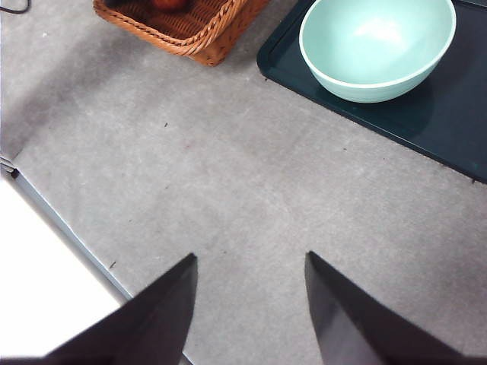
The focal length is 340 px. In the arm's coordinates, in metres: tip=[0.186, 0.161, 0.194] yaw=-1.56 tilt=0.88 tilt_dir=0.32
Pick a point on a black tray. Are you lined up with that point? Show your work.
Black tray: at (457, 129)
Spot straight below the gripper: (322, 310)
Error right in the image ≈ 0.124 m
Error up in the image ≈ 0.139 m
Image right, in the arm's axes = (cos(yaw), sin(yaw)) = (cos(-1.56), sin(-1.56)) = (0.011, -1.000)
Image up, in the arm's axes = (-sin(yaw), cos(yaw)) = (1.000, 0.011)
Move = error right × image right + error up × image up = 0.124 × (0.011, -1.000) + 0.139 × (1.000, 0.011) = (0.140, -0.122) m
Target = tip + move = (0.186, 0.161) + (0.140, -0.122) = (0.326, 0.039) m
Distance to move = √(0.140² + (-0.122)²) = 0.186 m
Lined up (within 0.02 m)? 0.186 ≥ 0.02, so no
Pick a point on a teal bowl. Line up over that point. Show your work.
Teal bowl: at (377, 45)
Spot straight below the gripper: (322, 310)
Error right in the image ≈ 0.075 m
Error up in the image ≈ 0.240 m
Image right, in the arm's axes = (cos(yaw), sin(yaw)) = (cos(-1.56), sin(-1.56)) = (0.011, -1.000)
Image up, in the arm's axes = (-sin(yaw), cos(yaw)) = (1.000, 0.011)
Move = error right × image right + error up × image up = 0.075 × (0.011, -1.000) + 0.240 × (1.000, 0.011) = (0.241, -0.072) m
Target = tip + move = (0.186, 0.161) + (0.241, -0.072) = (0.427, 0.089) m
Distance to move = √(0.241² + (-0.072)²) = 0.252 m
Lined up already (within 0.02 m)? 0.252 ≥ 0.02, so no
